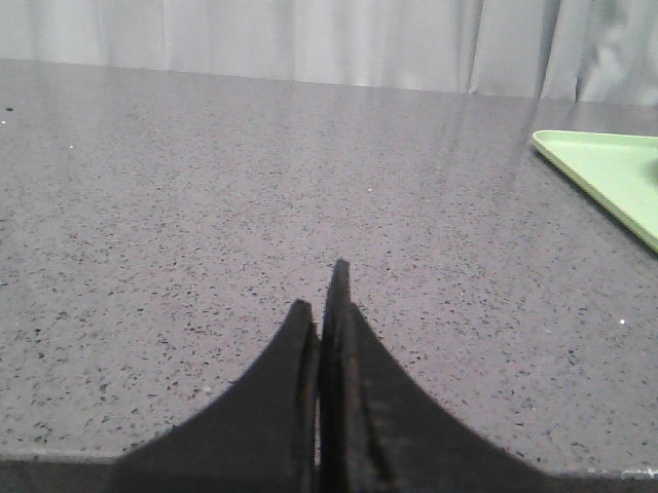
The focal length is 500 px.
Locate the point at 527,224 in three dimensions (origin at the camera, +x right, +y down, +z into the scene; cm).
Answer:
(13.8, 0.1, 35.4)

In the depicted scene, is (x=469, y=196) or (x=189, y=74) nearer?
(x=469, y=196)

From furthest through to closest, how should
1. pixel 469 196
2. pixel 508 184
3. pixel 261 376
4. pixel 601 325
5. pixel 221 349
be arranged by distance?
pixel 508 184 → pixel 469 196 → pixel 601 325 → pixel 221 349 → pixel 261 376

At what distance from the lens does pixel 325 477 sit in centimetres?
9.2

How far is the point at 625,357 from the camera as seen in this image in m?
0.232

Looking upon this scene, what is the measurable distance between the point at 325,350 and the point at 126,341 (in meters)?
0.136

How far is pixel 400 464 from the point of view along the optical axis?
2.37 inches

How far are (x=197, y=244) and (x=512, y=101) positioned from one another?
0.579 m

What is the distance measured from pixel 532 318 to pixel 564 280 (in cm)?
5.1

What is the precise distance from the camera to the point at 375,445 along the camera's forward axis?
2.58 inches

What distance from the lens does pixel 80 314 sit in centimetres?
23.2

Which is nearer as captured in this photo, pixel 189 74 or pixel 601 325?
pixel 601 325

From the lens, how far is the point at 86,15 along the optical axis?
69.1 centimetres

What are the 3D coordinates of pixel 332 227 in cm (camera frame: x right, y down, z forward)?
(0.2, 0.2, 32.7)

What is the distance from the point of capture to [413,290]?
269mm

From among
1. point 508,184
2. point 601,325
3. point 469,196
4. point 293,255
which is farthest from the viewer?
point 508,184

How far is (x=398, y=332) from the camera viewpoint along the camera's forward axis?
0.775ft

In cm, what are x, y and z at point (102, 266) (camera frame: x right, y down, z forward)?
(-12.0, 2.3, 26.8)

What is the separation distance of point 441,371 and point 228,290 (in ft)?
0.365

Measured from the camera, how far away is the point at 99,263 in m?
0.271

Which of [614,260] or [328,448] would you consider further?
[614,260]

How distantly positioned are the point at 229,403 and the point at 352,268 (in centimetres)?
21.2

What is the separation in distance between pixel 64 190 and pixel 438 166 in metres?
0.297
